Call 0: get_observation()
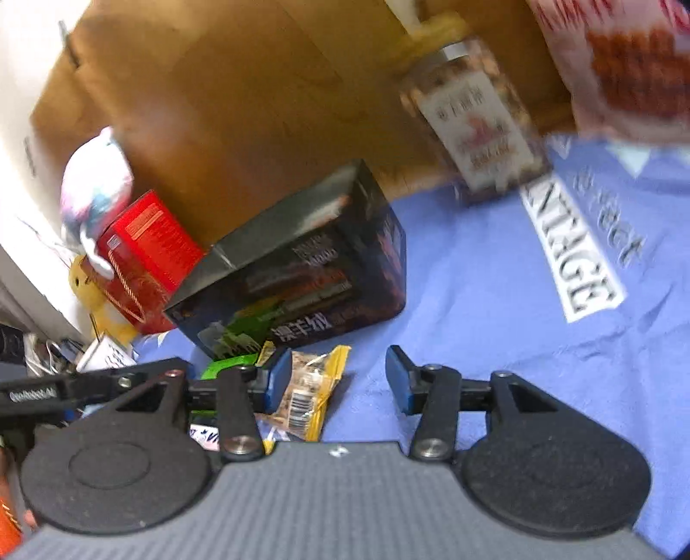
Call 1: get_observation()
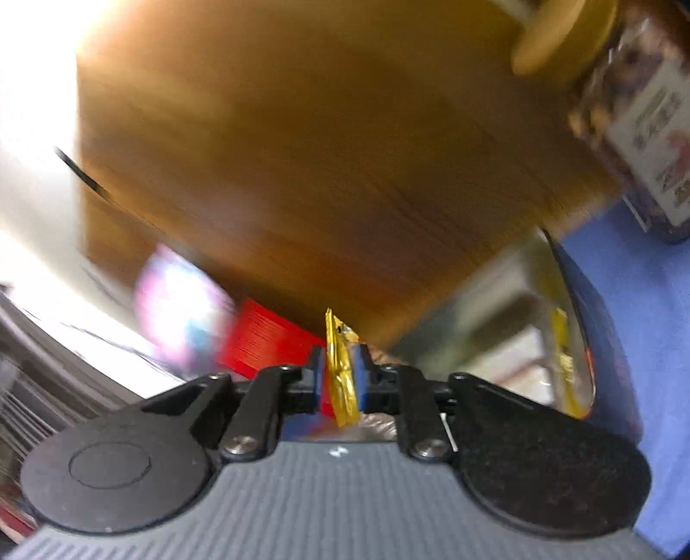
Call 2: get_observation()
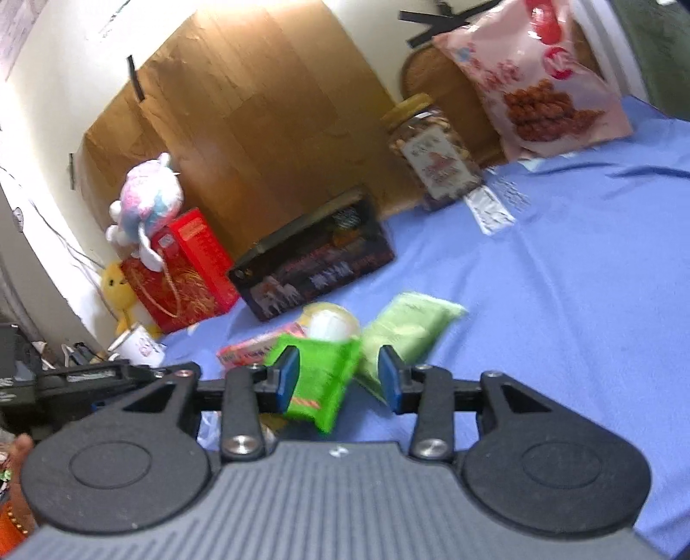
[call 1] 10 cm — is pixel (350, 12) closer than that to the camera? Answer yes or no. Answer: no
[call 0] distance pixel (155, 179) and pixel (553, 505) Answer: Estimated: 60 cm.
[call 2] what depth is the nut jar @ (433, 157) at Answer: 40 cm from the camera.
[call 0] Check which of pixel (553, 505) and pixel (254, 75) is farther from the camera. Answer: Farther: pixel (254, 75)
